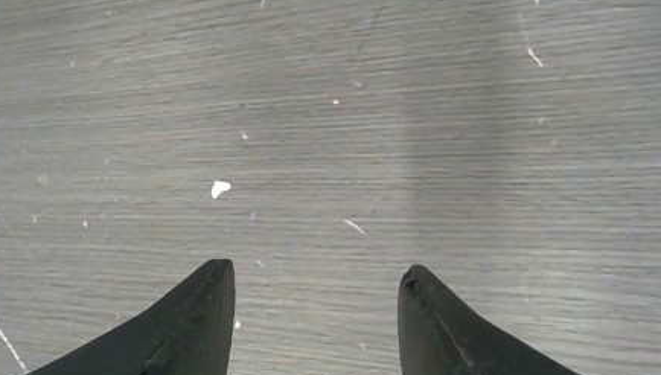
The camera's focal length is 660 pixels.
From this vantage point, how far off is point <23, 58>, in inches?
12.8in
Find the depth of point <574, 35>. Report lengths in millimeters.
227mm
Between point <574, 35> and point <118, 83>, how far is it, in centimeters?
19.9cm
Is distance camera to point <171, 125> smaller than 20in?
yes
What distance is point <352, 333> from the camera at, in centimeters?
27.9cm
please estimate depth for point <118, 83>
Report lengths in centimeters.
30.5cm
